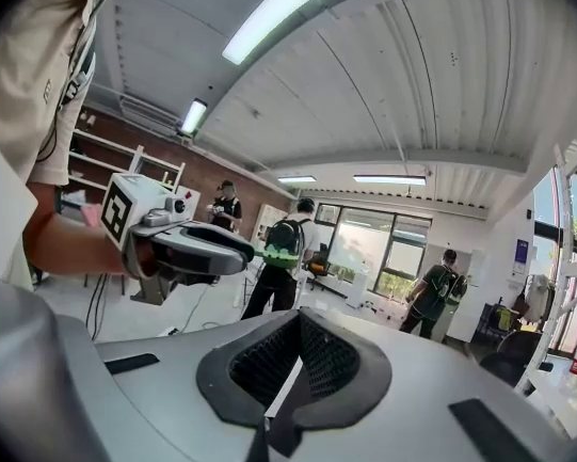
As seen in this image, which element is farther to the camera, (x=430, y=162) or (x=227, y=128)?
(x=227, y=128)

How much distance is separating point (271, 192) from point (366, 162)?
370.6 cm

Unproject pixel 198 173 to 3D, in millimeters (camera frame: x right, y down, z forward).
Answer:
(-2488, -1585, 4046)

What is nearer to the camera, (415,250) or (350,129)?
(350,129)

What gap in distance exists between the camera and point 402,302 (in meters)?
3.20

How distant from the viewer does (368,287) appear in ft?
12.84

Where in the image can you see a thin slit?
(298, 370)

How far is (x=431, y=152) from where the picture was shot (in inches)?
61.70

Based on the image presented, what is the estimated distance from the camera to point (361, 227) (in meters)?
4.45

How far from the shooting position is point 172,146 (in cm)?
348.4

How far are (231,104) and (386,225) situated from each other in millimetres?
4414

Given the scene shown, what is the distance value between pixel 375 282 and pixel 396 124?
11.999 feet

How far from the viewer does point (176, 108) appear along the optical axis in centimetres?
233.8

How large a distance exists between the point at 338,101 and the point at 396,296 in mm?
4192

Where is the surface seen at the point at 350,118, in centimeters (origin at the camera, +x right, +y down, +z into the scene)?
(79.2, -147.8, 177.6)

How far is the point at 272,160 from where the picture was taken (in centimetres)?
402.4

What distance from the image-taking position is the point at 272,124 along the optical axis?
243.3 cm
